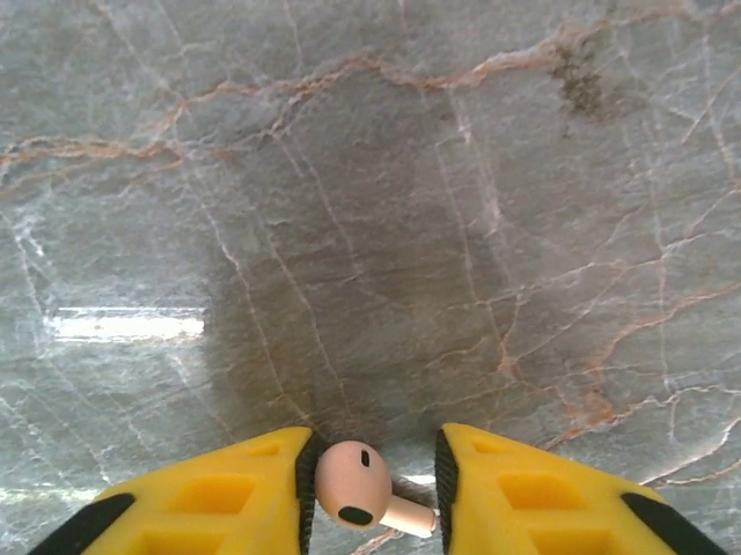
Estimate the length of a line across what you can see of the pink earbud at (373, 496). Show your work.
True span ≈ 1.2 cm
Edges: (345, 524), (392, 479)
Span in the image = √((392 − 345)² + (524 − 479)²) = 65 px
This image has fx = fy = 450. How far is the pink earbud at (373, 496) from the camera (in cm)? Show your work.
Depth = focal length × true span / span in the image = 450 × 1.2 / 65 = 8.3 cm
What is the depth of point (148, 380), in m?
0.084
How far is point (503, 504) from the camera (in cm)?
6.1
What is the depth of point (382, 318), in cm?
8.3
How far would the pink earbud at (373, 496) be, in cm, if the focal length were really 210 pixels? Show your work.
Depth = focal length × true span / span in the image = 210 × 1.2 / 65 = 3.9 cm
